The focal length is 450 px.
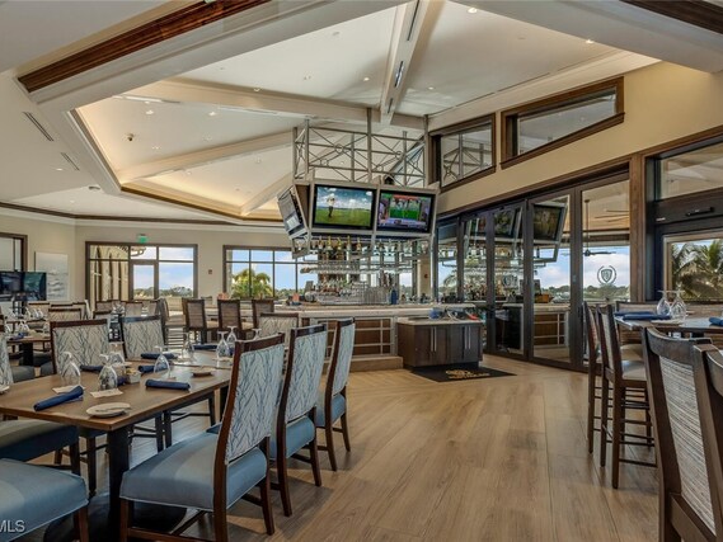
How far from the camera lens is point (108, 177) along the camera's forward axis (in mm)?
8451

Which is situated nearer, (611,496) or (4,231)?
(611,496)

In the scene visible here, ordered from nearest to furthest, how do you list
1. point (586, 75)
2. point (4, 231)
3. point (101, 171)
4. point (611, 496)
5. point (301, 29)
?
point (611, 496) < point (301, 29) < point (586, 75) < point (101, 171) < point (4, 231)

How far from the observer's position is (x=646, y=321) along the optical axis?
3416mm

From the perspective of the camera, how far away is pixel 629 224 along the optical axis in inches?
232

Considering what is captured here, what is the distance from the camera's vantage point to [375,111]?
8141 mm

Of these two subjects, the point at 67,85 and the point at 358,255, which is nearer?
the point at 67,85

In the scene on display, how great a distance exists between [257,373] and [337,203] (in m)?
5.87

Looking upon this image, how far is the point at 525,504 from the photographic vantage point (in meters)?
2.76

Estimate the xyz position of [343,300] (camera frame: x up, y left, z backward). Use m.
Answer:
(-0.52, 0.33, -8.08)

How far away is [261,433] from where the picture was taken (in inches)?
88.4

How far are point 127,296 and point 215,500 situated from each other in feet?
49.6

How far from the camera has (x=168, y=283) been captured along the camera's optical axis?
1530 cm

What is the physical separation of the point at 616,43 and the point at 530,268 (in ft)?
12.9

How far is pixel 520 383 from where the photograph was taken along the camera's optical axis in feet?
19.8

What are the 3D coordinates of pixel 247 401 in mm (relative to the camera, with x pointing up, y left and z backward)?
(-597, 523, -2042)

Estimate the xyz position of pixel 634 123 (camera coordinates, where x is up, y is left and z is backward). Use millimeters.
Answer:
(1848, -3418, -5806)

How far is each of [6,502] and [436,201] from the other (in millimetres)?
7640

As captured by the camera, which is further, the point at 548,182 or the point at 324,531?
the point at 548,182

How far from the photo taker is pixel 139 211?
44.9ft

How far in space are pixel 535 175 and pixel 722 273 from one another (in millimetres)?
2966

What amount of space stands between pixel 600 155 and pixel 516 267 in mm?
2409

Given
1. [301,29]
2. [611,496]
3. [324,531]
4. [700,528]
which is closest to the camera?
[700,528]
